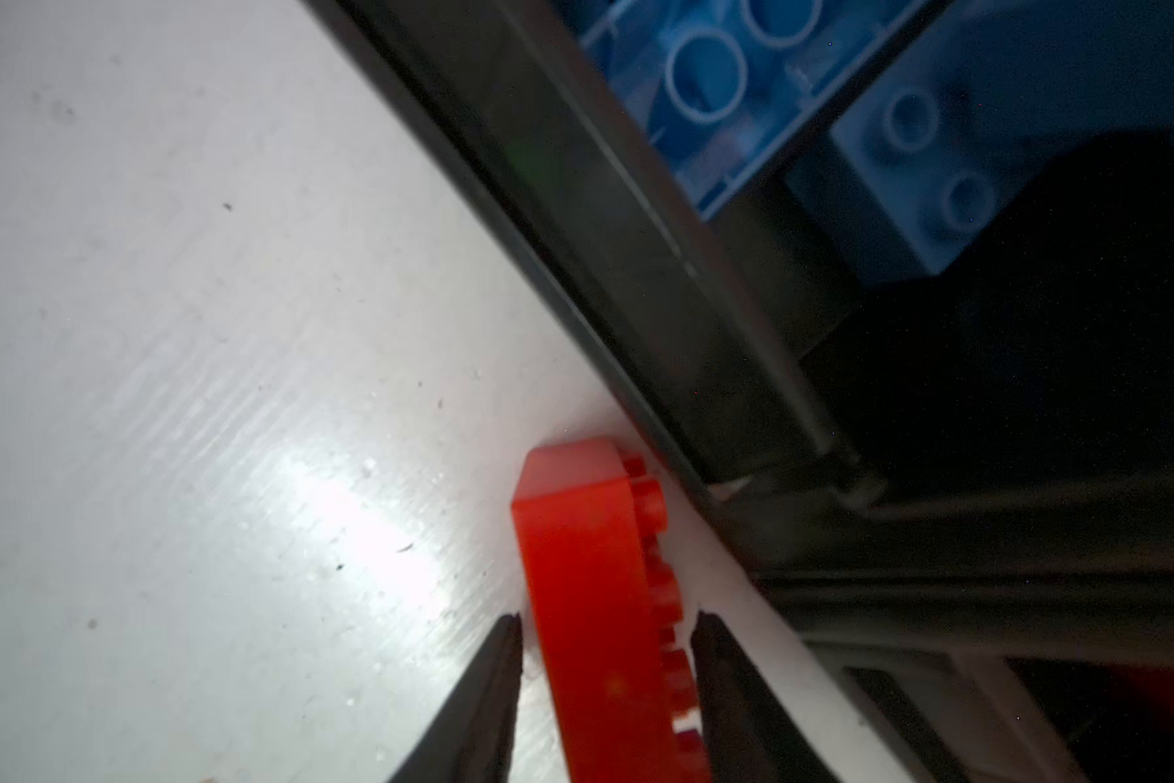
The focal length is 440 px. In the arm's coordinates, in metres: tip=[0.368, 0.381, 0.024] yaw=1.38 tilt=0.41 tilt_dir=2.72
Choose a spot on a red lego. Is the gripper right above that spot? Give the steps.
Red lego: pixel (596, 610)
Where the gripper would land: (612, 641)
Offset right in the picture: about -0.005 m
Offset up in the picture: about 0.018 m
Picture right, in the arm's axes = (cos(yaw), sin(yaw)) = (cos(1.38), sin(1.38)) = (0.190, 0.982)
Picture up, in the arm's axes = (-sin(yaw), cos(yaw)) = (-0.982, 0.190)
Move = offset right * picture right + offset up * picture up = -0.005 * (0.190, 0.982) + 0.018 * (-0.982, 0.190) = (-0.019, -0.001) m
Goal = tip + move = (0.368, 0.381) + (-0.019, -0.001) = (0.349, 0.380) m
Distance to move = sqrt((-0.019)^2 + (-0.001)^2) = 0.019 m
Lined up (within 0.02 m)? 0.019 < 0.02, so yes
